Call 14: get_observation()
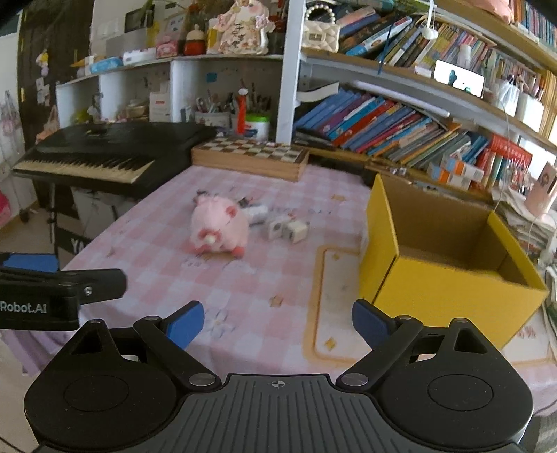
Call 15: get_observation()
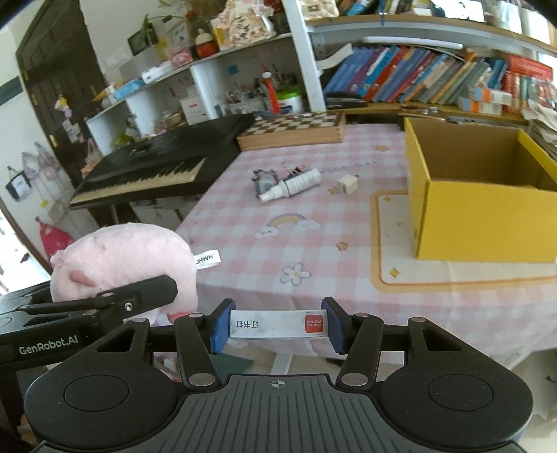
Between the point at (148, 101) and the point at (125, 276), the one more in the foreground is the point at (125, 276).
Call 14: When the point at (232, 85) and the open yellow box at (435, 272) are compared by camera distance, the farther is the point at (232, 85).
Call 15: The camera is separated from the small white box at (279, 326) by 12 centimeters.
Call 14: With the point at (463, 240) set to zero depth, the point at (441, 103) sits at 25 centimeters.
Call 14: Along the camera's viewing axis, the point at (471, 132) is 63 centimeters out.
